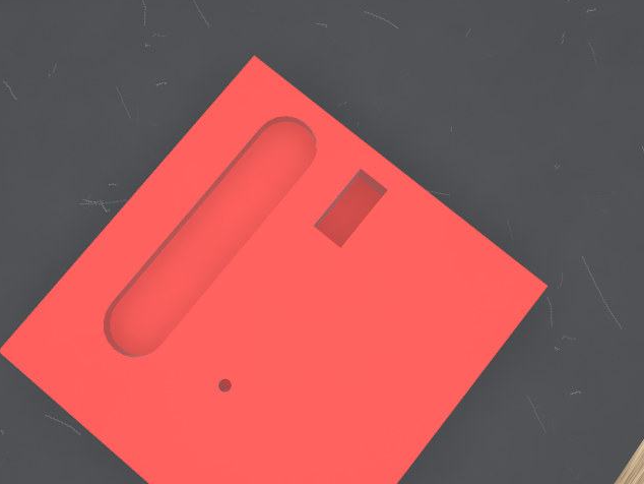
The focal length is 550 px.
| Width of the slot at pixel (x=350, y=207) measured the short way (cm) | 1.9 |
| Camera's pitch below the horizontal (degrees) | 84 |
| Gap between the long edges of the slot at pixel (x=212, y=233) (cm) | 3.6 |
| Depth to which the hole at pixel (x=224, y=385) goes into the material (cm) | 1.2 |
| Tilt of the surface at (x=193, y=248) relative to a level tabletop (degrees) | 0 |
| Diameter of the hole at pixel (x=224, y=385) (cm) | 0.7 |
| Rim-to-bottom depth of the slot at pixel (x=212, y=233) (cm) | 0.9 |
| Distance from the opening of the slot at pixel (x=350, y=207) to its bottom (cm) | 2.1 |
